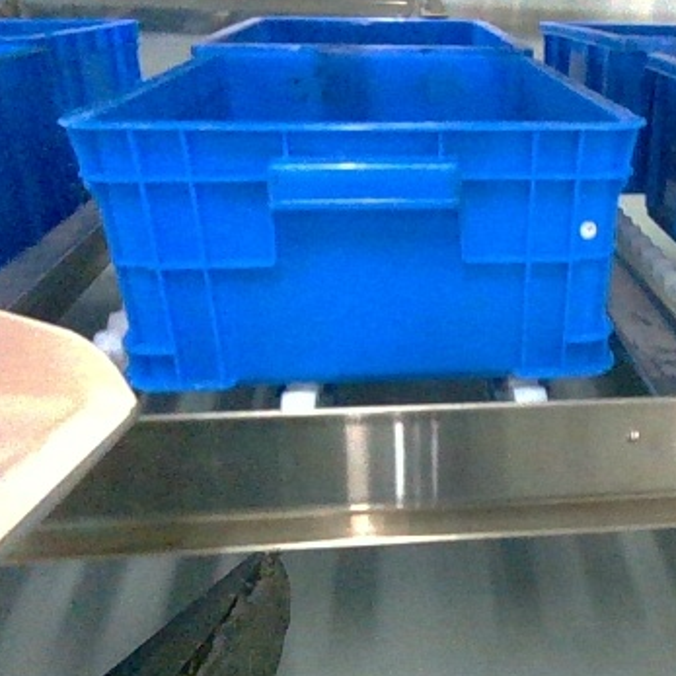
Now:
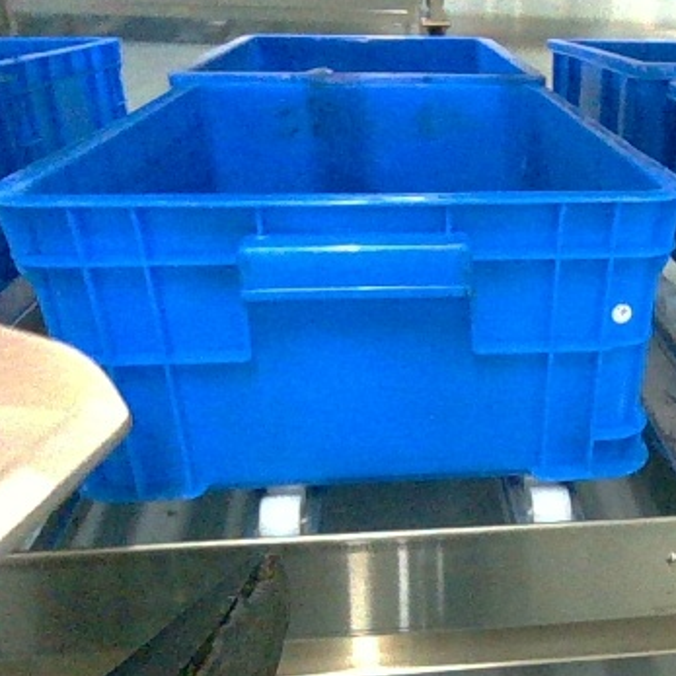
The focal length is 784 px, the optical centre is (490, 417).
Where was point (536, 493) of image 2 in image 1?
[518, 391]
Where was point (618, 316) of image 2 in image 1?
[585, 232]
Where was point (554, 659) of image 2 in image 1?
[533, 531]
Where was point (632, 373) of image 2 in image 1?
[598, 283]
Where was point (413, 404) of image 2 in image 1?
[412, 307]
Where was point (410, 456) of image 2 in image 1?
[409, 355]
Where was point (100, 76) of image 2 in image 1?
[120, 54]
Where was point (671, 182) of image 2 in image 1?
[626, 115]
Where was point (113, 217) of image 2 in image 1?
[165, 140]
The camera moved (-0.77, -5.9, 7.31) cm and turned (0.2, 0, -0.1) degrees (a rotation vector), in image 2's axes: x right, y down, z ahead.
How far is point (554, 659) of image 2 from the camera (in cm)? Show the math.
Match in image 1: (533, 531)
Lens distortion: small
With the camera's turn undone = (533, 531) rotated by (-0.2, 0, 0.1) degrees = (533, 534)
Parallax in y = 534 - 659 = -125 px
Pixels from centre = 534 - 417 = 117 px
Depth = (focal length * move down - pixels from centre * move ahead) / parallax = (784 * (-5.9) - 117 * 7.31) / (-125) = (-4625.6 - 855.27) / (-125) = -5480.87 / (-125) = 43.8 cm
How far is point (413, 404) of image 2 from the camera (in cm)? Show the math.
Match in image 1: (412, 307)
Lens distortion: small
With the camera's turn undone = (412, 307) rotated by (-0.2, 0, 0.1) degrees = (412, 310)
Parallax in y = 310 - 404 = -94 px
Pixels from centre = 310 - 417 = -107 px
Depth = (focal length * move down - pixels from centre * move ahead) / parallax = (784 * (-5.9) - (-107) * 7.31) / (-94) = (-4625.6 - (-782.17)) / (-94) = -3843.43 / (-94) = 40.9 cm
